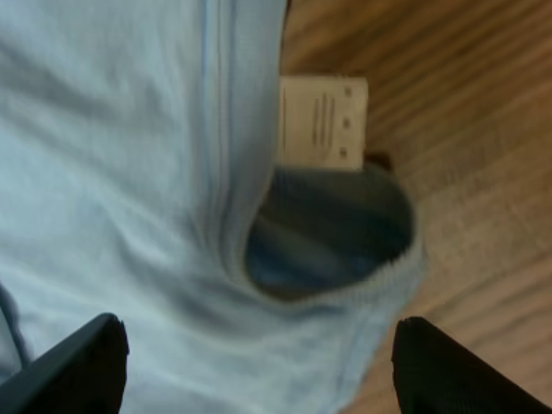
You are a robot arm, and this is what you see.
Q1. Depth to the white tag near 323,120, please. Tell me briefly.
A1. It's about 0.137 m away.

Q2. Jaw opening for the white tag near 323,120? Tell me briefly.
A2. Maybe 0.025 m.

